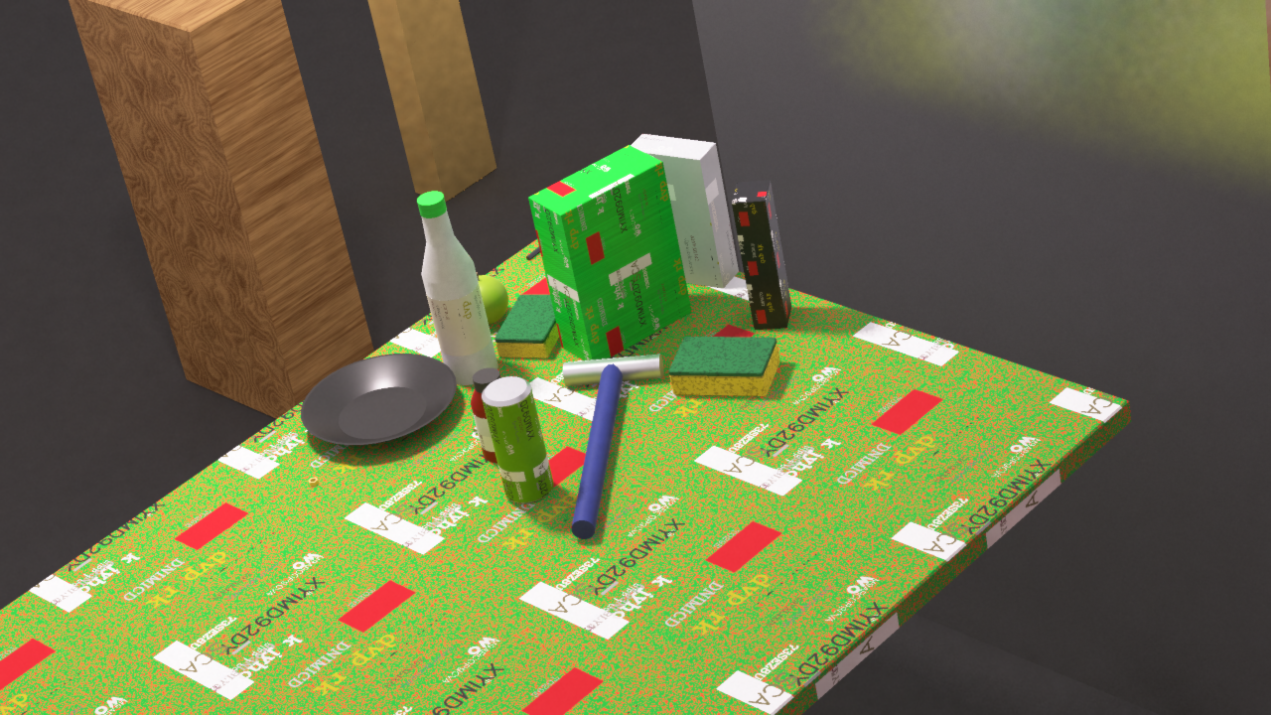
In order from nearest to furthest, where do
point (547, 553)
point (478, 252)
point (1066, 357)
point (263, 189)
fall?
1. point (547, 553)
2. point (1066, 357)
3. point (263, 189)
4. point (478, 252)

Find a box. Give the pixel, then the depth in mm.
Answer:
(611, 254), 3211 mm

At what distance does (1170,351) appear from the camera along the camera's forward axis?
3356 mm

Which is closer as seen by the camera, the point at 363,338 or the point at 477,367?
the point at 477,367

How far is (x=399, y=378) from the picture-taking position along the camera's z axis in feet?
10.796

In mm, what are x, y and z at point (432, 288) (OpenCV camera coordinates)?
(-227, -77, 3206)

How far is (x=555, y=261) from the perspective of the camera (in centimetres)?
321.1

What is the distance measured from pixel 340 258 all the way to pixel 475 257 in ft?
1.512

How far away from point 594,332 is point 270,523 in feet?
1.399

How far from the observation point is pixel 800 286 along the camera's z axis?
3774mm

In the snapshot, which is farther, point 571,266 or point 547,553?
point 571,266

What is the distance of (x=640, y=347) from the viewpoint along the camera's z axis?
3274 mm

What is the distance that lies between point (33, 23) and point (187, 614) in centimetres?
339.6

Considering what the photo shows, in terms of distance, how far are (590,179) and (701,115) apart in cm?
210.1

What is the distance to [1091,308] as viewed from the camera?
3411 mm

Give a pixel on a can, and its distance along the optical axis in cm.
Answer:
(517, 440), 300.6 cm

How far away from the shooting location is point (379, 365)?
3.303 meters

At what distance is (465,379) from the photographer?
3.267m

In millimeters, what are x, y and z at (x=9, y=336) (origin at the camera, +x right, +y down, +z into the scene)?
(-1100, -38, 5046)
